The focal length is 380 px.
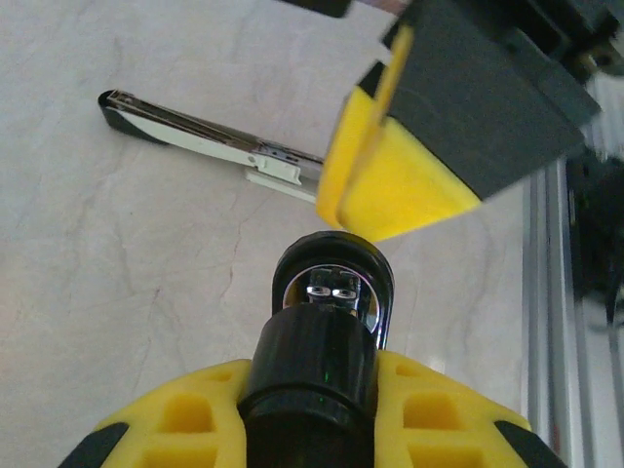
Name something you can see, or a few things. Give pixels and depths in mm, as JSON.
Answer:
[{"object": "silver metal bar", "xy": [195, 132], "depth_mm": 325}]

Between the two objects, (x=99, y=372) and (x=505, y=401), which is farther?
(x=505, y=401)

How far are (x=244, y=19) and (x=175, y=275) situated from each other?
343 millimetres

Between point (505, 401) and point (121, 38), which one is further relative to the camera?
point (121, 38)

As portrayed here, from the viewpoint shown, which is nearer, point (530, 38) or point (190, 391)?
point (190, 391)

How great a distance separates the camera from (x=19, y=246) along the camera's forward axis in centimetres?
27.6

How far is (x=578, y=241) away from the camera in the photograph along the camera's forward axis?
0.37 m

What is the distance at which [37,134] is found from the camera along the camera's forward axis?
32.8 centimetres

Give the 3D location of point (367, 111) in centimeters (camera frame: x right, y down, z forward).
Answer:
(2.7, -5.5, 16.9)

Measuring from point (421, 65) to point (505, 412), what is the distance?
3.17 inches

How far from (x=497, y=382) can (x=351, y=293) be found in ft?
0.80

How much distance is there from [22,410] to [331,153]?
23.6 cm

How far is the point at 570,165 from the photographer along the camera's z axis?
420 mm

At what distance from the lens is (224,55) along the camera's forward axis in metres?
0.42

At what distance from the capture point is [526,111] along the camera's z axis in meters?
0.10

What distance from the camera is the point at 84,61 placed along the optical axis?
381 millimetres

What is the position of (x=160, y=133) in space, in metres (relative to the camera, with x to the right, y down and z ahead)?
(-0.126, -0.088, 0.329)

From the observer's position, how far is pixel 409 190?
108 mm
